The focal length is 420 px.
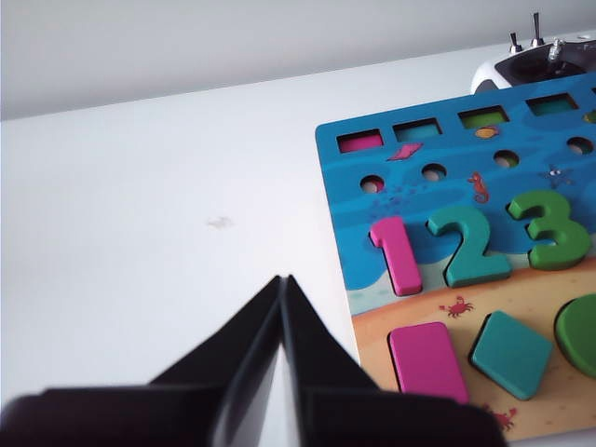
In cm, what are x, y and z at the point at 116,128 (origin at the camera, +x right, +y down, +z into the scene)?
(-19.6, -9.9, 44.2)

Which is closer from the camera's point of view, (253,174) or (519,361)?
(519,361)

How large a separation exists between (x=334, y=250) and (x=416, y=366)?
0.340ft

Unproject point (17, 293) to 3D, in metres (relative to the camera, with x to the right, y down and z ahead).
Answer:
(-0.181, 0.044, 0.266)

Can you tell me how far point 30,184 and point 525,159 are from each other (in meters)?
0.390

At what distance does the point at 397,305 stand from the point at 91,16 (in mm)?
465

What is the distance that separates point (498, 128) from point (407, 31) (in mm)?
317

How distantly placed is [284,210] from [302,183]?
0.035 metres

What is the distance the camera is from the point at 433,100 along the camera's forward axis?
40.9 centimetres

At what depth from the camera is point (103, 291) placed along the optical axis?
0.838 feet

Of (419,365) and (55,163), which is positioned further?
(55,163)

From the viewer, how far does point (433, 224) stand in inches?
7.69

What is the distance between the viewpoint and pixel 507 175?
212mm

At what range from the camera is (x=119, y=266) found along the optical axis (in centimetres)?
27.1

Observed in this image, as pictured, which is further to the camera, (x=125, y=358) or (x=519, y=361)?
(x=125, y=358)

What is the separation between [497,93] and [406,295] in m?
0.141

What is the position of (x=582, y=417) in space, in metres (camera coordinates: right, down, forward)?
(0.097, 0.068, 0.148)

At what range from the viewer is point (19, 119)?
0.510 m

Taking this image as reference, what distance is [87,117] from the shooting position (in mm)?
480

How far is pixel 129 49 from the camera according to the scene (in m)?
0.482

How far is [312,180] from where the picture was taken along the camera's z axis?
1.043ft

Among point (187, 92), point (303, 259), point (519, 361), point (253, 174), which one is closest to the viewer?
point (519, 361)

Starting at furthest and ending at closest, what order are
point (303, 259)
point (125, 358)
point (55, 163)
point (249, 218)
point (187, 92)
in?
point (187, 92)
point (55, 163)
point (249, 218)
point (303, 259)
point (125, 358)
